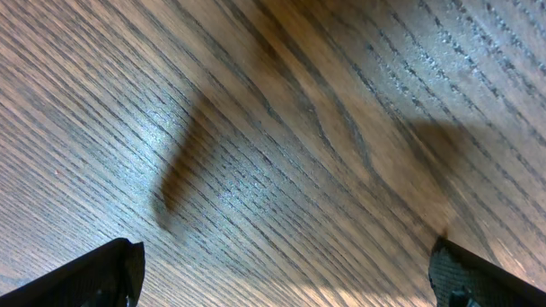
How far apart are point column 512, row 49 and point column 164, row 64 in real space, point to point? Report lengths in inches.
3.4 in

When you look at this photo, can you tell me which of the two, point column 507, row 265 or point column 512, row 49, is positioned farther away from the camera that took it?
point column 507, row 265

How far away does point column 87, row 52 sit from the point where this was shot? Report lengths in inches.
3.2 in

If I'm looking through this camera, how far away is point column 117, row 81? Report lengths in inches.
3.3 in

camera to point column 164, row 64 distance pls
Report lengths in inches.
3.1 in

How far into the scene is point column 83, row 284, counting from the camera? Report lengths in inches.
2.8 in

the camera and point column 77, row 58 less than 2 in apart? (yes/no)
no

